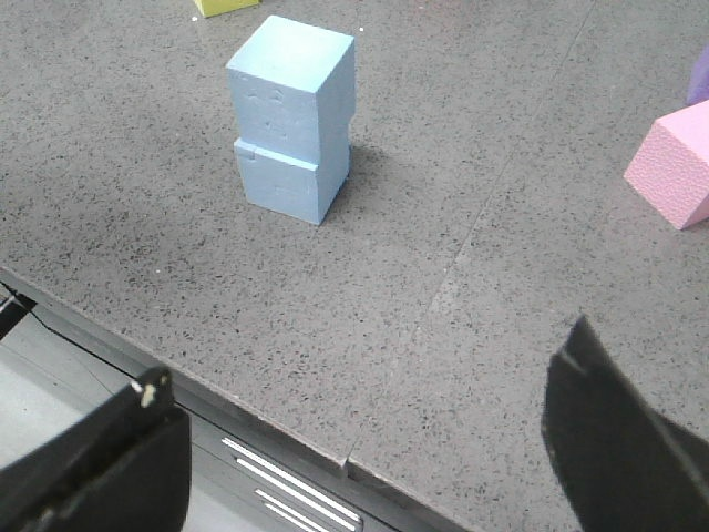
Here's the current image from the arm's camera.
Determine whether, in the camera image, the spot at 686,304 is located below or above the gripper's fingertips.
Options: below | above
above

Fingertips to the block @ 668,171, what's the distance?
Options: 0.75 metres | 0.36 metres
0.36 metres

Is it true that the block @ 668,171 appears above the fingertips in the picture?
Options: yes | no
yes

